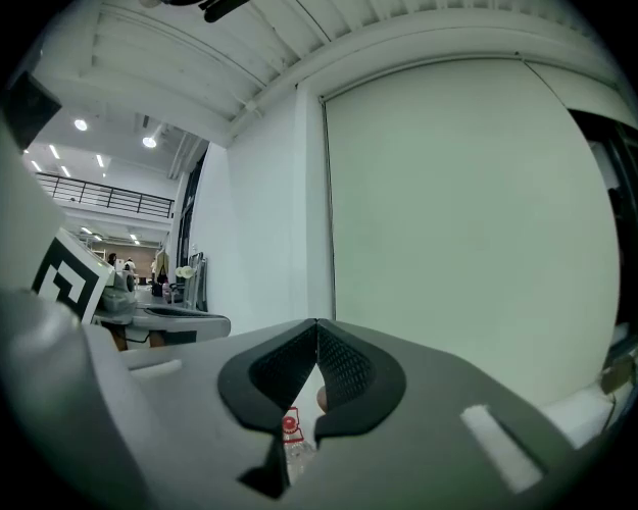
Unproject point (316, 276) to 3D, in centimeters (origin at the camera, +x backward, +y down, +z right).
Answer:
(-65.8, 9.5, -0.9)

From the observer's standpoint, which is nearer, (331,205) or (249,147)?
(331,205)

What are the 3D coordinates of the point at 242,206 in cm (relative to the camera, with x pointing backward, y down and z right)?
(-95.6, -32.7, -52.1)

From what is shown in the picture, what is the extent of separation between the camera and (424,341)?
0.50 m

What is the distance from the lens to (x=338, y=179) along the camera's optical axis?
760 mm

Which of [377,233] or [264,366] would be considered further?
[377,233]

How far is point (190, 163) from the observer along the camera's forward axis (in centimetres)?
341.8

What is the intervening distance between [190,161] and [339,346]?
5780 millimetres

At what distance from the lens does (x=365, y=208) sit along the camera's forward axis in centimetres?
67.5

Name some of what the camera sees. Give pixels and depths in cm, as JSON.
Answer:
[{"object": "blind", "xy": [462, 216], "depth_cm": 44.7}]

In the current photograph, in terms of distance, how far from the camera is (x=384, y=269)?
2.018ft

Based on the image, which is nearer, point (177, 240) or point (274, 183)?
point (274, 183)

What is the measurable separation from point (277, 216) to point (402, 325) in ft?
2.48

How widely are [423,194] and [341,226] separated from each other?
1.295ft

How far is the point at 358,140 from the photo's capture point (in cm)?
70.7

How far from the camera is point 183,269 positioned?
114.7 cm

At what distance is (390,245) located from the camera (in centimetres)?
60.7

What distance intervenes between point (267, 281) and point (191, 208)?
374.0 cm
